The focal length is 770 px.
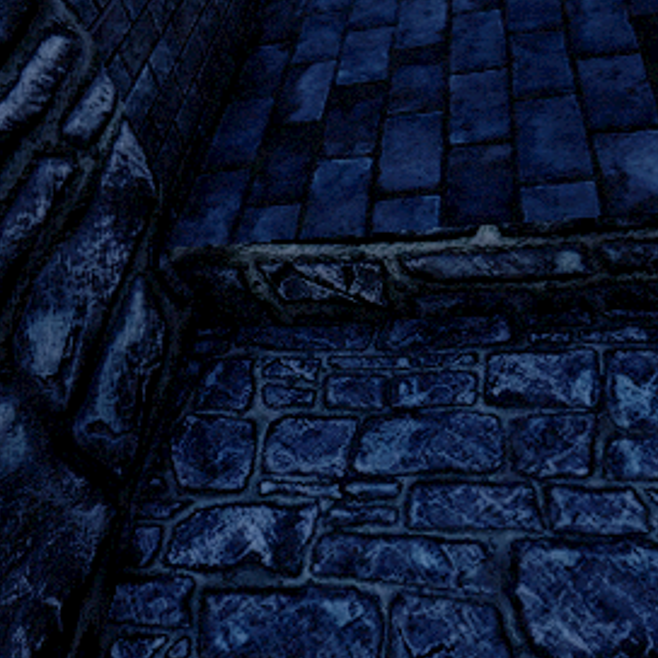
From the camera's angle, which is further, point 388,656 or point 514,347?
point 514,347

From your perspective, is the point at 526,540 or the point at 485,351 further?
the point at 485,351

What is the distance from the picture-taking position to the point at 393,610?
95.2 inches

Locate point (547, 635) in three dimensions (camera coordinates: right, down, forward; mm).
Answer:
(577, 783, 2286)

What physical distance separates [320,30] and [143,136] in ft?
4.63

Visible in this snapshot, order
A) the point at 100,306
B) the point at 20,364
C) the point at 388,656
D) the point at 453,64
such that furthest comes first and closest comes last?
the point at 453,64 → the point at 100,306 → the point at 388,656 → the point at 20,364

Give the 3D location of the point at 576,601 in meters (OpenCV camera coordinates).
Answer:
(0.67, 0.71, 2.32)

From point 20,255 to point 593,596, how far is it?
1830 millimetres

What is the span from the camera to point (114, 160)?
2.59 m

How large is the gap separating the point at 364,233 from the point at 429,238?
0.78 ft

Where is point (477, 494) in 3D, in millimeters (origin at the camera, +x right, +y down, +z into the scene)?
(455, 484, 2567)

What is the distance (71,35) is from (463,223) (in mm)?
1461

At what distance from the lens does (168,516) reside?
2776 millimetres

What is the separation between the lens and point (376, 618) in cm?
242

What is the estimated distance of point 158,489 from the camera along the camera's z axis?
9.35 ft

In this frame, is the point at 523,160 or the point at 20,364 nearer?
the point at 20,364

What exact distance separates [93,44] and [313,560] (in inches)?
71.8

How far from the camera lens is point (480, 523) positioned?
8.24 ft

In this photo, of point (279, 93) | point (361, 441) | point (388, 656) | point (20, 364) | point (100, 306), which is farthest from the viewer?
point (279, 93)

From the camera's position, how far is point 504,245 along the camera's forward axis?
2.68 meters

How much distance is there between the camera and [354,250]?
9.19ft

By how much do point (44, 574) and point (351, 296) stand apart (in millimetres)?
1389

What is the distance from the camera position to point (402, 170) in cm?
294
